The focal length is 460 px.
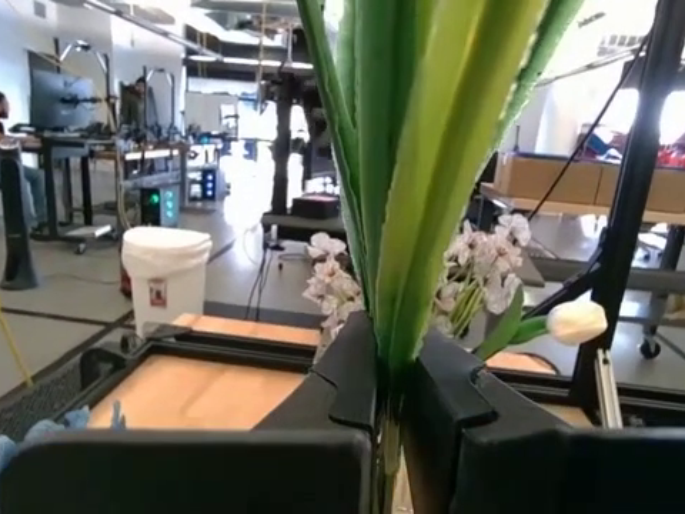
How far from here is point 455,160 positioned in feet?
0.240

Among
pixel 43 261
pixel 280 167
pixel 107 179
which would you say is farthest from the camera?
pixel 107 179

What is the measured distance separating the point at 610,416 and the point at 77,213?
16.147 ft

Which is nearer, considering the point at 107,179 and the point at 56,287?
the point at 56,287

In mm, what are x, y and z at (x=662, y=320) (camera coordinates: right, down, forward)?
(1767, 351, 2524)

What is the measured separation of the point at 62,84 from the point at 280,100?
3468mm

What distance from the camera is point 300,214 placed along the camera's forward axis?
4.448 feet

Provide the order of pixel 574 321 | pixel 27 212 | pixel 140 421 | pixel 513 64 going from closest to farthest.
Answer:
pixel 513 64
pixel 574 321
pixel 140 421
pixel 27 212

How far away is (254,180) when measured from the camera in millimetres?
5348

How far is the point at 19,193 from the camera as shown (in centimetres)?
320.0

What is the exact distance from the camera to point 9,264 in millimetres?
3227

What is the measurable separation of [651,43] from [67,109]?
14.370 feet

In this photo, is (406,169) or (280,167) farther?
(280,167)

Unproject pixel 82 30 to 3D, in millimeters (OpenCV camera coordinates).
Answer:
(-2742, -2382, 4842)

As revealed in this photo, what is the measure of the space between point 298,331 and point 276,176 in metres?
0.589

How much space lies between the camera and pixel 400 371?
9.0 centimetres

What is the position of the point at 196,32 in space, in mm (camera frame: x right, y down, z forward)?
(-1570, -2412, 4956)

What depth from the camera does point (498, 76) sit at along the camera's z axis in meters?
0.068

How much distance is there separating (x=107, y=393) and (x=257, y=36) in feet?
16.247

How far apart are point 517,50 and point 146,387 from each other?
2.440 feet

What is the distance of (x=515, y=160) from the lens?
2.190m

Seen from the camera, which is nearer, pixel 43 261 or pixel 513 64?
pixel 513 64

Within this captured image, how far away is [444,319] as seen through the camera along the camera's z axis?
414mm
